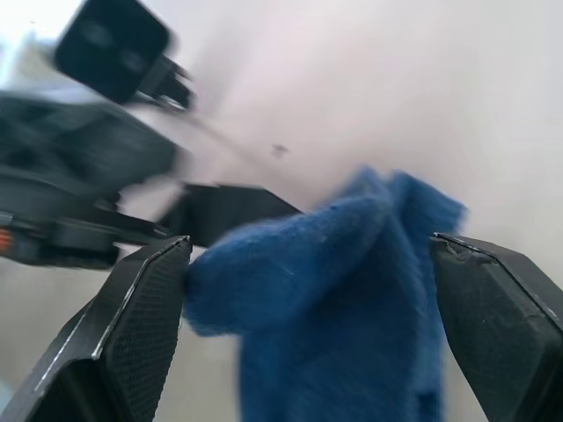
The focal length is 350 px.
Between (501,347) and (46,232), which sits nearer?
(501,347)

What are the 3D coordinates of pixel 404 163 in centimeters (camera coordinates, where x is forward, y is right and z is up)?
(16.1, 5.9, 2.2)

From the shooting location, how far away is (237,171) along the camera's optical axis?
19.8 cm

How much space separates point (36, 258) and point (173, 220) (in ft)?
0.176

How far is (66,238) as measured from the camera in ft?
0.405

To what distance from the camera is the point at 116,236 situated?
0.138 m

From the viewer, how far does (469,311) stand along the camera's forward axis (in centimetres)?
7.7

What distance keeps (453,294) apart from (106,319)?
7.7 cm

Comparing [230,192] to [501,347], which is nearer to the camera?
[501,347]

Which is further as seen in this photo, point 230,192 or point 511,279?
point 230,192

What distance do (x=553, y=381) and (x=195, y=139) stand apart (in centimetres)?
20.1

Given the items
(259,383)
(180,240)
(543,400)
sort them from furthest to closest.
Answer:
(259,383)
(180,240)
(543,400)

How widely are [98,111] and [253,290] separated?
0.080 metres

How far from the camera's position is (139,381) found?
2.59 inches

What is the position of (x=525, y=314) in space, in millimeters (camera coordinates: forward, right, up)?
(61, 44, -18)

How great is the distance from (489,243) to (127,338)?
82mm

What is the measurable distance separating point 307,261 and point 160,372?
1.83 inches

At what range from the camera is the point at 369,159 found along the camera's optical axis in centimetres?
17.0

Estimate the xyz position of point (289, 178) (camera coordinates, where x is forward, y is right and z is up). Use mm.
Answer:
(183, 7, 17)

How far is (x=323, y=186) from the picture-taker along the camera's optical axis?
0.569ft

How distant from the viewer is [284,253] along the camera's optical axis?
97 mm

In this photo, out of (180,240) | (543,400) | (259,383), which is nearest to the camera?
(543,400)

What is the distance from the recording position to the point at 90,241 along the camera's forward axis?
0.131m
